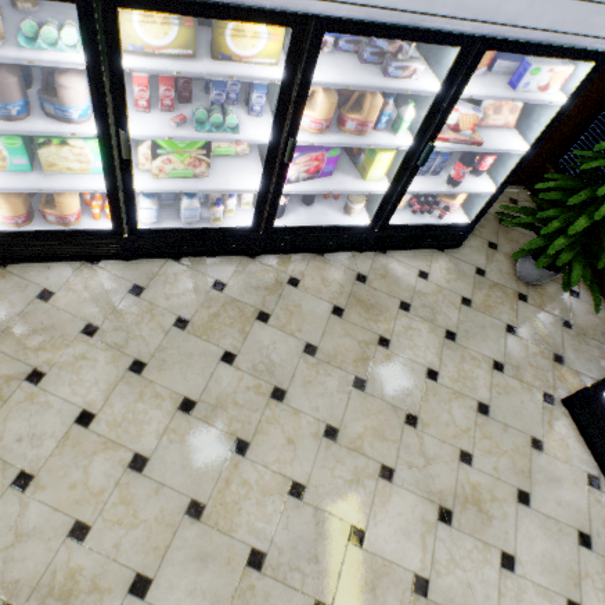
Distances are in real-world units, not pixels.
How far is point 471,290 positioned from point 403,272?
0.66 meters

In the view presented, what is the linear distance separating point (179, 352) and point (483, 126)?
2.93m

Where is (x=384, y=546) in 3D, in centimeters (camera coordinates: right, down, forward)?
(49, 146, 283)

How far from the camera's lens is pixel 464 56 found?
8.32 ft

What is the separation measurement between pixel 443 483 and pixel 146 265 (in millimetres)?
2694

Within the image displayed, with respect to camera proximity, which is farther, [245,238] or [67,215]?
[245,238]

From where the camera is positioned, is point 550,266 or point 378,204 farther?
point 550,266

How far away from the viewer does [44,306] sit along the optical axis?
3.10m

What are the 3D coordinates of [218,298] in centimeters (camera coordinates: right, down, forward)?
(-67, -5, 347)

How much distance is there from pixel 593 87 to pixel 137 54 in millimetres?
4182

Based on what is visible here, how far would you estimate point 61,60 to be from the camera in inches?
82.6

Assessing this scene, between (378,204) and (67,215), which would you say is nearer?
(67,215)

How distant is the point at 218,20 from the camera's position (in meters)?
2.06

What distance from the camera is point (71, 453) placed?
8.78ft

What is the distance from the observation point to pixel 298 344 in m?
3.43

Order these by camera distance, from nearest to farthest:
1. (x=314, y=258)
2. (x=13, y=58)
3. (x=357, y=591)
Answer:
(x=13, y=58) → (x=357, y=591) → (x=314, y=258)

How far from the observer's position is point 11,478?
100 inches

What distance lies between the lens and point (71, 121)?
2.44m

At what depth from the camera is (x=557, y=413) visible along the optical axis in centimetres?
365

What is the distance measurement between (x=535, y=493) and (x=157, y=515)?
2.53 metres

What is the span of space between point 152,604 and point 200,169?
258 cm

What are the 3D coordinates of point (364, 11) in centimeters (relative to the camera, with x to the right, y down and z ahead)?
(32, -149, 217)

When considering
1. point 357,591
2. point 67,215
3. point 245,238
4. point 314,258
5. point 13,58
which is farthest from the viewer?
point 314,258
